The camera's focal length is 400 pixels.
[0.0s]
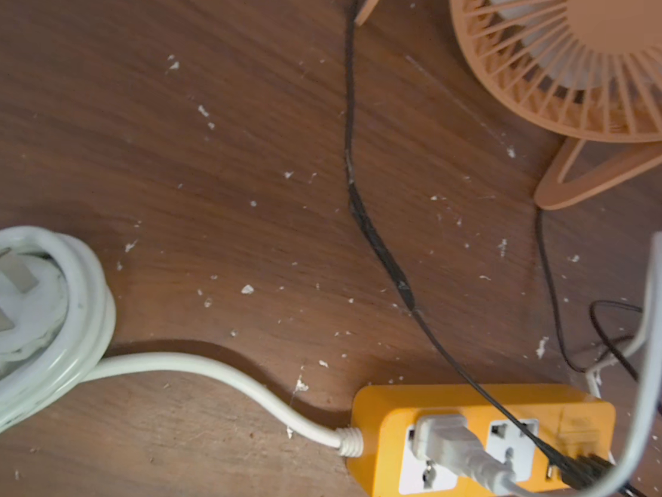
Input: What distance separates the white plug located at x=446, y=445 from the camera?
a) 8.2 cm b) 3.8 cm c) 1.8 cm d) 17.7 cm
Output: d) 17.7 cm
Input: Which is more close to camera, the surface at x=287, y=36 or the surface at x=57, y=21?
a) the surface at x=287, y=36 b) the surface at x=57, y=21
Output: b) the surface at x=57, y=21
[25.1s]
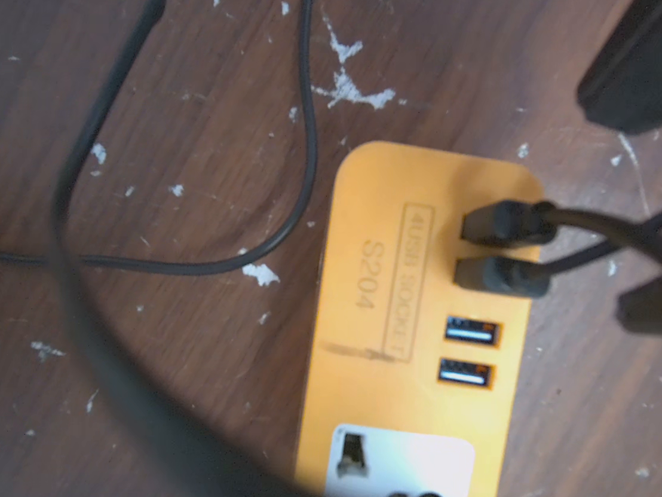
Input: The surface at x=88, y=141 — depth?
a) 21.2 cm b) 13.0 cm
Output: b) 13.0 cm
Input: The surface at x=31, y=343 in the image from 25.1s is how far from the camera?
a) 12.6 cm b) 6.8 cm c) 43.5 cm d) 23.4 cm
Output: a) 12.6 cm
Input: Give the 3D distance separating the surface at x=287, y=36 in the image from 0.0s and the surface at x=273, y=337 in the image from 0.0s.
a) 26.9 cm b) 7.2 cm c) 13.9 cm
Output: c) 13.9 cm
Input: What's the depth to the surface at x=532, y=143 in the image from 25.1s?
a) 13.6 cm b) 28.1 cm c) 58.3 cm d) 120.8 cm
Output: a) 13.6 cm
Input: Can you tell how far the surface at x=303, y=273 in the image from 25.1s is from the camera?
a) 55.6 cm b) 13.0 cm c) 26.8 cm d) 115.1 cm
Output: b) 13.0 cm
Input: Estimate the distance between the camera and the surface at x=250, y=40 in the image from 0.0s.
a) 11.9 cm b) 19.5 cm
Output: b) 19.5 cm
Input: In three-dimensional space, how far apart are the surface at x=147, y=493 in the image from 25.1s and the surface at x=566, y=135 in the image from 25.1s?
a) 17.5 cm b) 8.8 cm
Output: a) 17.5 cm
